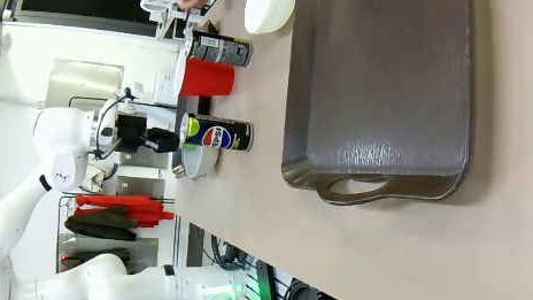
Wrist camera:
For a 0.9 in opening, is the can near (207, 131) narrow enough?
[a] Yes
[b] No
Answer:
b
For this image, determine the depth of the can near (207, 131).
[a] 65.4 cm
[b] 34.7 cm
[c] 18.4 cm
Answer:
a
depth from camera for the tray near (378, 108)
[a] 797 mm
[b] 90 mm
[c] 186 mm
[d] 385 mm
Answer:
d
